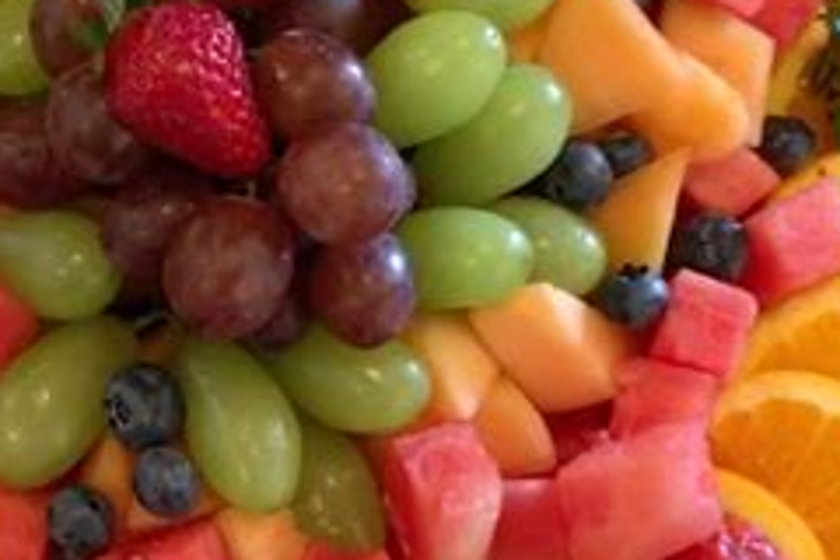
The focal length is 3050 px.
Prompt: Looking at the pink watermelon chunk seen at (638, 502), how wide is it? A rough figure will do.
Response: 1 in

Prompt: If I'm looking through this camera, how far away is the watermelon cube seen at (442, 505)?
1. 51 in
2. 183 in
3. 96 in
4. 27 in
Response: 4

